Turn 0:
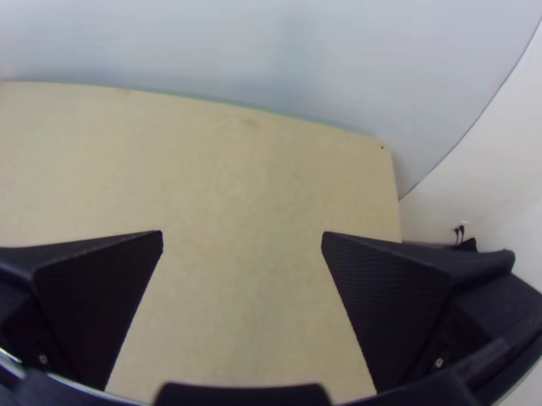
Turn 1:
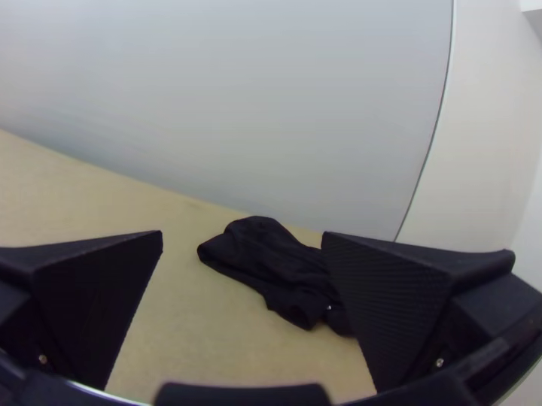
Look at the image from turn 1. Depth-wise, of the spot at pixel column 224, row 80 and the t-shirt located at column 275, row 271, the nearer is the t-shirt located at column 275, row 271.
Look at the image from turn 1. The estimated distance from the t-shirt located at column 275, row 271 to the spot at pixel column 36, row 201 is 37.5 cm.
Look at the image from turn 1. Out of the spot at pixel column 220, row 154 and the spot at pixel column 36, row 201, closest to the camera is the spot at pixel column 36, row 201.
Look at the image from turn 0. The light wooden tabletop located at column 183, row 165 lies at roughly 42.1 cm from the camera.
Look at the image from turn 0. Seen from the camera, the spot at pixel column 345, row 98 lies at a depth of 53.5 cm.
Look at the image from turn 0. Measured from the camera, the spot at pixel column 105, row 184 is 37.5 cm away.
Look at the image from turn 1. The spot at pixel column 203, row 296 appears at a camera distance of 27.7 cm.
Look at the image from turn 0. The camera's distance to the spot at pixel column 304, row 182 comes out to 44.9 cm.
